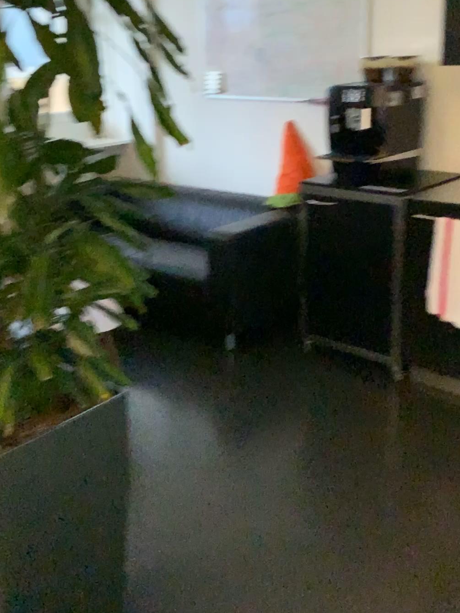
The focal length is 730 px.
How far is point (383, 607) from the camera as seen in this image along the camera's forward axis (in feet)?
6.99

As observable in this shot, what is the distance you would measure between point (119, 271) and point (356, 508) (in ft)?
4.63

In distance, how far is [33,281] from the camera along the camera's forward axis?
160 centimetres

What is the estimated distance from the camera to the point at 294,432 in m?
3.07

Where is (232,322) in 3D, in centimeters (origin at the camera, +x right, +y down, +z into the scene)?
(1, 8, 378)

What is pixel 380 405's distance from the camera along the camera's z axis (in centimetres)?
325

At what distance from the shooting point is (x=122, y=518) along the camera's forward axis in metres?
1.98

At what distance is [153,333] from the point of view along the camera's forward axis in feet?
13.3

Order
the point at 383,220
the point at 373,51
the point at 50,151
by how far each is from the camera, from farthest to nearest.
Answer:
1. the point at 373,51
2. the point at 383,220
3. the point at 50,151

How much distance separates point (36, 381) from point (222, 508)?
3.98 feet

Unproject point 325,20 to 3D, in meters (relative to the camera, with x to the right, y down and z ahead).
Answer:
(0.50, -1.52, 3.75)

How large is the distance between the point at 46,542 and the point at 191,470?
1.11 m

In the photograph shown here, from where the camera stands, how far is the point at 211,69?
432 cm

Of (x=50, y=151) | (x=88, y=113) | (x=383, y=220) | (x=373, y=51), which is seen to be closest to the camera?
(x=88, y=113)

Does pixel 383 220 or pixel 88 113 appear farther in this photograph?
pixel 383 220

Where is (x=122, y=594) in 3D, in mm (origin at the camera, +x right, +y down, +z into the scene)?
(-306, 821, 2171)

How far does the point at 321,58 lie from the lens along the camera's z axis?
383 cm

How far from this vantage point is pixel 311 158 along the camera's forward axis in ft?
13.3

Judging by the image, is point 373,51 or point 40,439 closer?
point 40,439

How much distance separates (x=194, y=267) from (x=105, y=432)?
195 centimetres

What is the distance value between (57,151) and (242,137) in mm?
2880

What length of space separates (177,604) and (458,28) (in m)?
2.44
